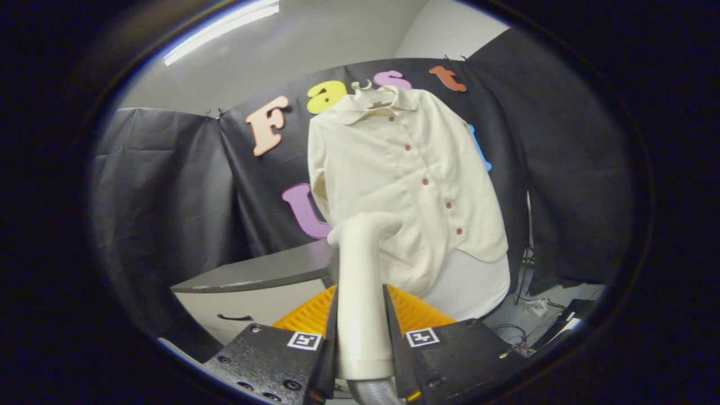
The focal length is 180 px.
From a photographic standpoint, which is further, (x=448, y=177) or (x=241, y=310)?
(x=448, y=177)

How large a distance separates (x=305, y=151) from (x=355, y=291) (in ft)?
2.62

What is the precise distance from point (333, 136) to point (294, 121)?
51.9cm

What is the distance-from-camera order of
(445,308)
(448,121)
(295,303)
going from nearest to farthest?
(295,303) < (445,308) < (448,121)

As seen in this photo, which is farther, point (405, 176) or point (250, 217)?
point (250, 217)

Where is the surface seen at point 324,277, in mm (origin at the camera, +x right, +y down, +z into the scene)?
(-58, 115, 254)

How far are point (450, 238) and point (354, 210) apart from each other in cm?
23.7

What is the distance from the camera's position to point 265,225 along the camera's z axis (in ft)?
2.59

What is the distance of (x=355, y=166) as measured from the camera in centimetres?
41.4

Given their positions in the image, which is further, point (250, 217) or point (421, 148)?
point (250, 217)

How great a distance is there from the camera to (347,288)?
115 mm

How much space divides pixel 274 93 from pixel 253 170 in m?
0.55

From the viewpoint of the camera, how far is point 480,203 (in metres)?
0.40

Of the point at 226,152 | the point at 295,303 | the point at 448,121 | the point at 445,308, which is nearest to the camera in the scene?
the point at 295,303

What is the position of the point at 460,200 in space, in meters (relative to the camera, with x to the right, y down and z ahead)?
(0.237, -0.026, 0.407)

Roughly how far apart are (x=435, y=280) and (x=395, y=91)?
595 millimetres

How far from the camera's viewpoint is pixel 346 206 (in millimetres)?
406

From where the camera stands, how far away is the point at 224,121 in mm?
745

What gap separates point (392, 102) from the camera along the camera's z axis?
420mm

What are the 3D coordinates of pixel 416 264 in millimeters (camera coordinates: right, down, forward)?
(118, 140, 388)

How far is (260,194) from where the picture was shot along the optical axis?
789 millimetres

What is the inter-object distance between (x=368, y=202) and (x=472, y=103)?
3.185ft

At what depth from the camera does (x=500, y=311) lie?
0.46 metres
